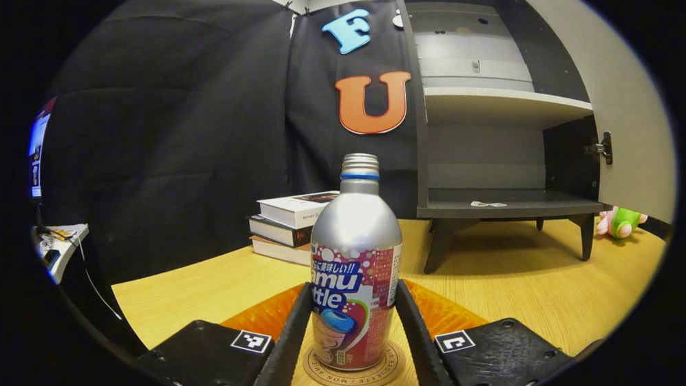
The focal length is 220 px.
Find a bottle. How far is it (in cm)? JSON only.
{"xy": [354, 281], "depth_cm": 10.4}
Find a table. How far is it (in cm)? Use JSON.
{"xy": [526, 288], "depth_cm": 22.9}
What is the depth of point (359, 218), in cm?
11.4
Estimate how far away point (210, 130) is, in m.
0.64
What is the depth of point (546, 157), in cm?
42.7
